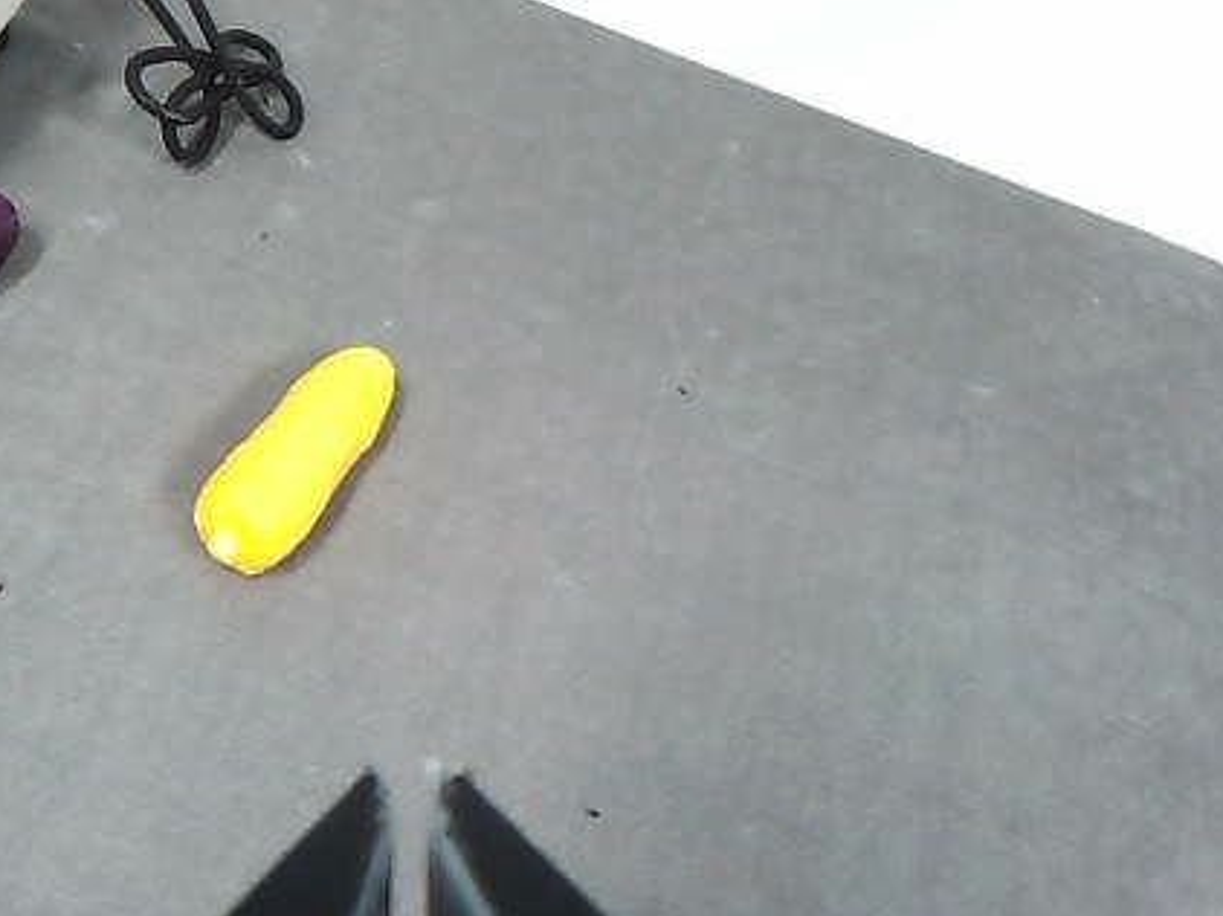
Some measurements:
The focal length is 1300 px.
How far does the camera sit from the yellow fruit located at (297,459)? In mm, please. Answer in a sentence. Along the camera's viewing axis, the yellow fruit located at (297,459) is 521mm out.
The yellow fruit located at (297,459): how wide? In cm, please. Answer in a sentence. The width of the yellow fruit located at (297,459) is 4cm.
